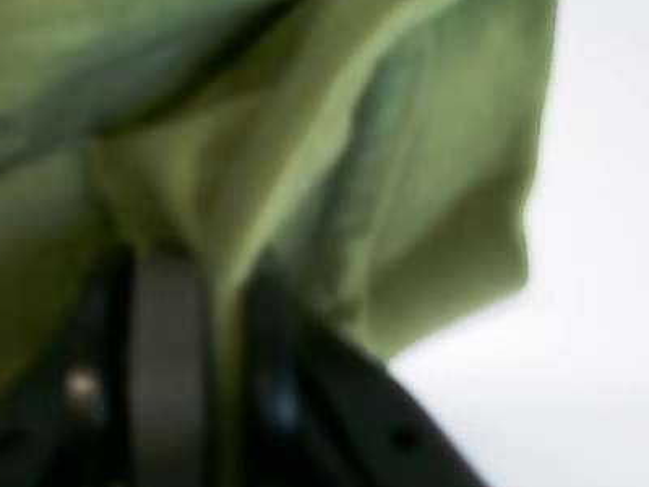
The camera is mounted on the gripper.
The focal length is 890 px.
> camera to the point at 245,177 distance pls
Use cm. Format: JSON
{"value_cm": 11.0}
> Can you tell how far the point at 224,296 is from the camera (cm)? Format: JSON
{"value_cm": 10.4}
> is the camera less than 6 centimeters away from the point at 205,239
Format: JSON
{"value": false}
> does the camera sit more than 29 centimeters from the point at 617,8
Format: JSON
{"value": false}
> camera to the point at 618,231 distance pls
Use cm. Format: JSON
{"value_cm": 14.4}
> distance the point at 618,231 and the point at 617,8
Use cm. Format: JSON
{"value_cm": 3.6}
